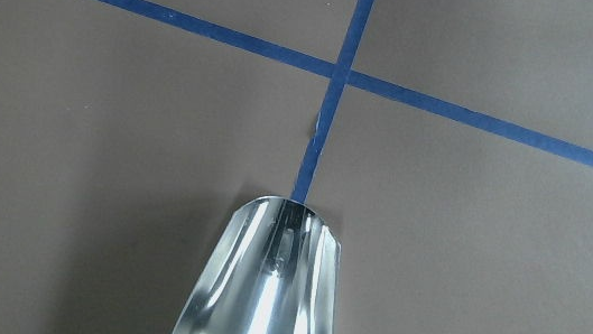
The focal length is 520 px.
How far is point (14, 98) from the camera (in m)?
0.342
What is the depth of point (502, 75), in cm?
34.2
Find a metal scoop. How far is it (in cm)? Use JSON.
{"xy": [257, 314], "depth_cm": 31.7}
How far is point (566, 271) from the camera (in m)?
0.342
